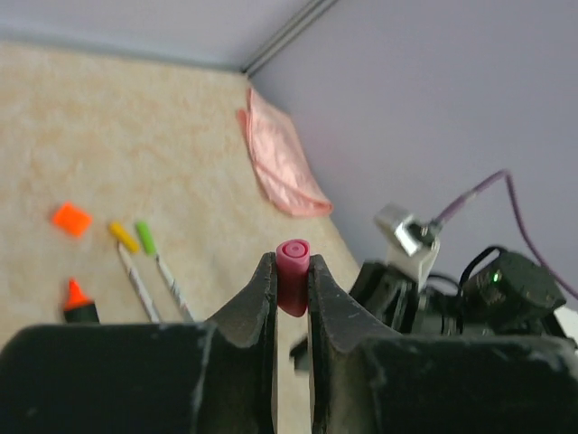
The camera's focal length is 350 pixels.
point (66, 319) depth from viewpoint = 32.0 cm
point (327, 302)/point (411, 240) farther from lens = Point (411, 240)
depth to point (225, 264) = 52.1 cm
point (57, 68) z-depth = 44.2 cm
